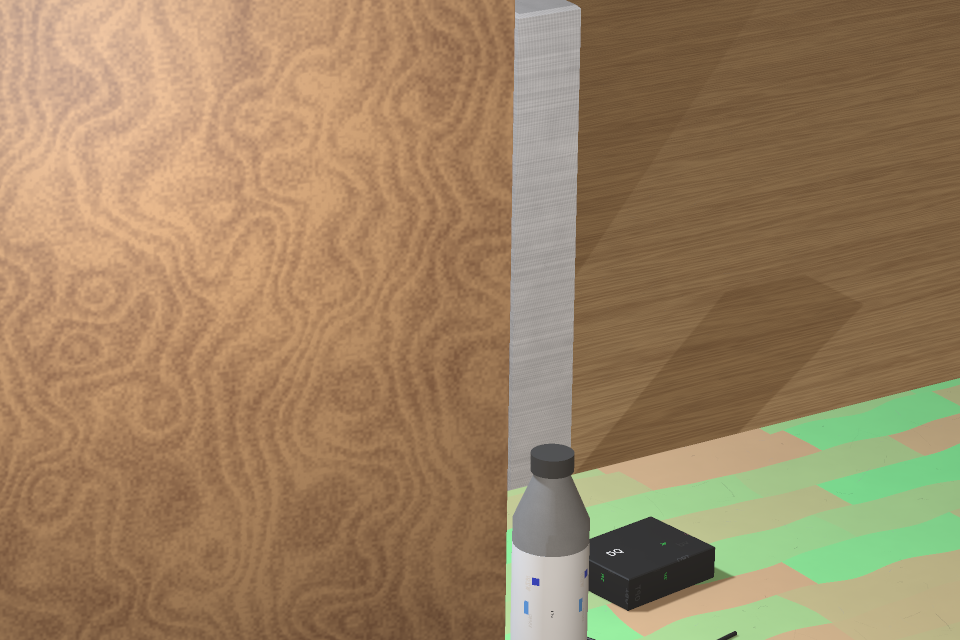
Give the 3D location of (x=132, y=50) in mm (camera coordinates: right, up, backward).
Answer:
(-184, 143, -1690)

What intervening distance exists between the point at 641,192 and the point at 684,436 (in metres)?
0.95

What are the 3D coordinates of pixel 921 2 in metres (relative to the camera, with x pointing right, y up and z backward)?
(0.837, 0.602, -6.055)

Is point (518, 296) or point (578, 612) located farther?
point (518, 296)

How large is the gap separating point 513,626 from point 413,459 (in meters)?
0.41

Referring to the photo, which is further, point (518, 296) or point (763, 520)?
point (518, 296)

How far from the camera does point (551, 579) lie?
218.2 cm

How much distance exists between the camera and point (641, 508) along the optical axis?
8.141 feet

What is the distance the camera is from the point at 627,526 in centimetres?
239.0

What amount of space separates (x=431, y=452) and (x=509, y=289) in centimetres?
10.6

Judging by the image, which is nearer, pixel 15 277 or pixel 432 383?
pixel 15 277

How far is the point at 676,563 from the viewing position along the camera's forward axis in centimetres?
233.6

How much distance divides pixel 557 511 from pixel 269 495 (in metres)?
0.40

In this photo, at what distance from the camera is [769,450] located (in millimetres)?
2587

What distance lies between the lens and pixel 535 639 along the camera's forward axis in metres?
2.20

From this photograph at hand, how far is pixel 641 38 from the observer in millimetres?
5812

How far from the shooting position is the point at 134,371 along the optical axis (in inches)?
69.13
